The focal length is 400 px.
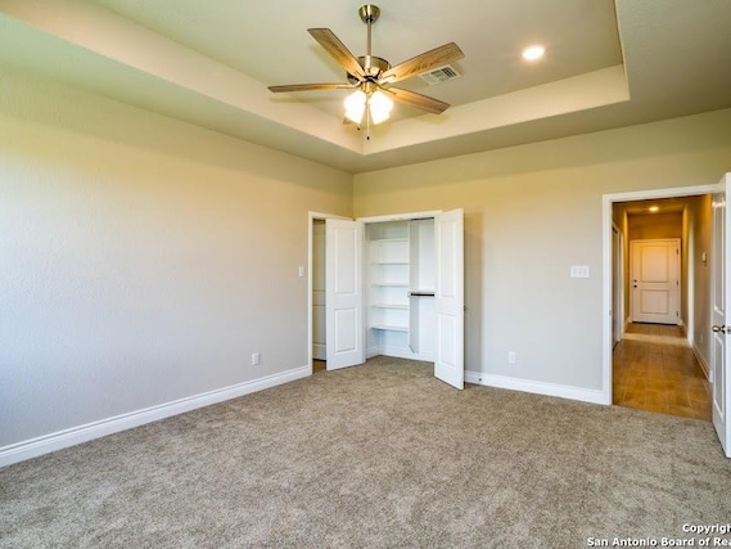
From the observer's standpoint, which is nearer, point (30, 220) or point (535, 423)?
point (30, 220)

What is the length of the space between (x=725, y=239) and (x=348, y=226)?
12.7ft

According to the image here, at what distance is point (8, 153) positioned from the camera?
2758 millimetres

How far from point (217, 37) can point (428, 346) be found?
4.48m

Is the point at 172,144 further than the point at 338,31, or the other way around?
the point at 172,144

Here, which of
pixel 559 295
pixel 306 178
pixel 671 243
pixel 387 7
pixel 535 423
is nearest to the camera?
pixel 387 7

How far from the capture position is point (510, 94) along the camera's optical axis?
3907 mm

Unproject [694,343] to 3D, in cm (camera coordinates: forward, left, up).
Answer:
(665, -540, -114)

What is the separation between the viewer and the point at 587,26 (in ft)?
9.23

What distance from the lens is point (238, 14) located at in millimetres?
2719

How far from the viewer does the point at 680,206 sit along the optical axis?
8.34 meters

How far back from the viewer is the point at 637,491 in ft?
7.91

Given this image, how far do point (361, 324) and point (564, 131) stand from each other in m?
3.36

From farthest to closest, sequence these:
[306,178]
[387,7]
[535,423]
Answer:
[306,178] > [535,423] > [387,7]

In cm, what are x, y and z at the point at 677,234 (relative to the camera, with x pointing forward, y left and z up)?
(941, -726, 93)

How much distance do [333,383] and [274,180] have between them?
247 centimetres

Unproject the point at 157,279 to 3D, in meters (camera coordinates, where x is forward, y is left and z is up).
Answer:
(3.58, 1.86, -0.05)

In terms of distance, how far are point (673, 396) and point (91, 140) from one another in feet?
19.5

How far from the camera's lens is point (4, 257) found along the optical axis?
2.74m

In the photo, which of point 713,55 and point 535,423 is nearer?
point 713,55

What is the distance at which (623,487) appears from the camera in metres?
2.45

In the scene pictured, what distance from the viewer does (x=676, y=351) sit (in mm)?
6457

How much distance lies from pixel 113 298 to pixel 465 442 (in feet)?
9.99
